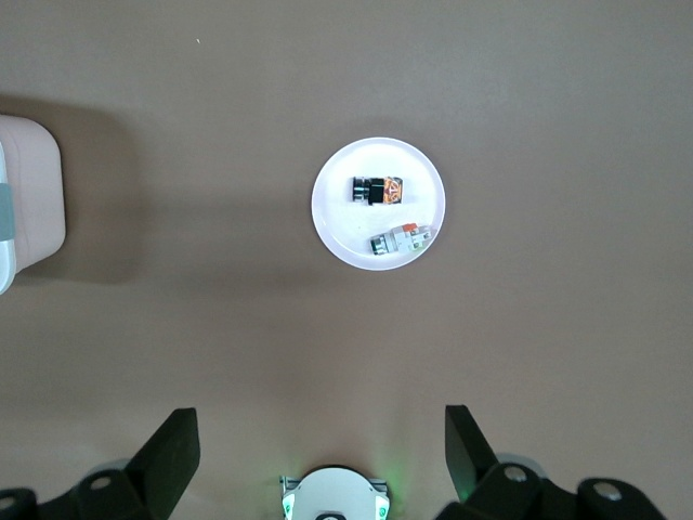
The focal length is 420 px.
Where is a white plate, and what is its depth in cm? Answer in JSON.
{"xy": [344, 222], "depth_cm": 60.3}
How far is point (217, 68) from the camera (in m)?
0.556
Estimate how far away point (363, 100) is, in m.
0.562
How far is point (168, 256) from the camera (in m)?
0.631
